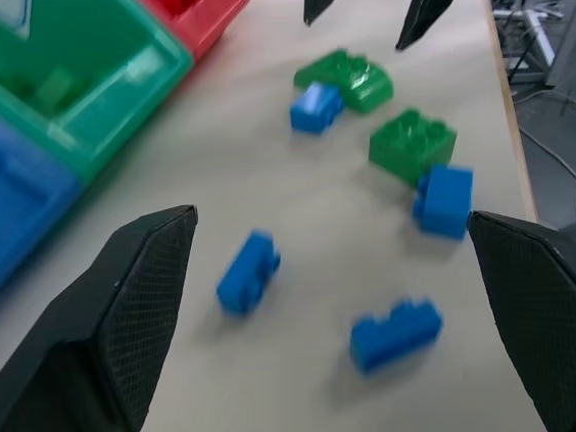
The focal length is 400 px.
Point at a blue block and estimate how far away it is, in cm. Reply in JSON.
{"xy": [378, 342], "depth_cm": 13.7}
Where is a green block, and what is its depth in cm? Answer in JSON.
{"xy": [364, 83], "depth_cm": 25.7}
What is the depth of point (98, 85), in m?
0.21
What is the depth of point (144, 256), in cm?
7.0
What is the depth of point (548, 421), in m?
0.07
